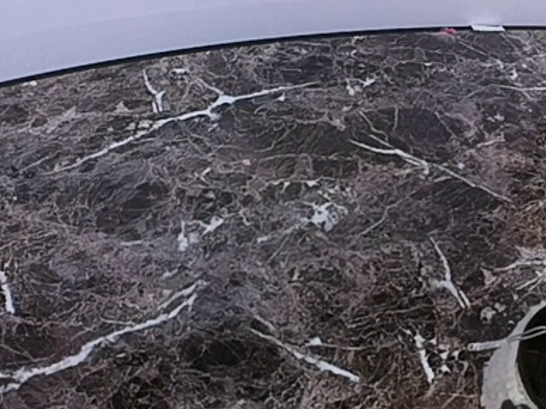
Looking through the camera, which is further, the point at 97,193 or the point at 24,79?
the point at 24,79

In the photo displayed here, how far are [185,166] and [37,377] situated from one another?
0.22 m

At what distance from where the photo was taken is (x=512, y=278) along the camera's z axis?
379 mm

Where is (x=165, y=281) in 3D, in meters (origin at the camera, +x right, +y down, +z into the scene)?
(-0.081, 0.058, 0.354)

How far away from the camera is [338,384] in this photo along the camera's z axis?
31.9 centimetres

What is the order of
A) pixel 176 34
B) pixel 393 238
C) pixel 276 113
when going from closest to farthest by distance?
1. pixel 393 238
2. pixel 276 113
3. pixel 176 34

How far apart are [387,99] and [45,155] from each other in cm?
35.3

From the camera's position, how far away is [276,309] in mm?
349

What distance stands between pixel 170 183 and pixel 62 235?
103mm

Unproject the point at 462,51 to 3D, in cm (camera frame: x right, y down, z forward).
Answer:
(24.7, -20.2, 57.9)

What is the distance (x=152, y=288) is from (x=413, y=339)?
7.77 inches

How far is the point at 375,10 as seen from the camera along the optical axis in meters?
0.58

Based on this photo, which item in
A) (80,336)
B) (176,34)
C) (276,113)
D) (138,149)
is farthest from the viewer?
(176,34)

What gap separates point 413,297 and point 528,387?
12.5cm

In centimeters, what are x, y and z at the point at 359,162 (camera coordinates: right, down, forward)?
(8.0, -3.9, 44.3)

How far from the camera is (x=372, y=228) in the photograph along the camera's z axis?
399 mm

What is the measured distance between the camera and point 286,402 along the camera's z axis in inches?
12.15

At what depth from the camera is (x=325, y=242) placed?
388 millimetres

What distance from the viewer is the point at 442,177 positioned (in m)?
0.44

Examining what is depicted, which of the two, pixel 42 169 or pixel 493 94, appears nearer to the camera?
pixel 42 169

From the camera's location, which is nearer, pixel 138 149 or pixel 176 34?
pixel 138 149

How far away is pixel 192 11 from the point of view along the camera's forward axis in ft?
1.67

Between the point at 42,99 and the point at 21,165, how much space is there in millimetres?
88
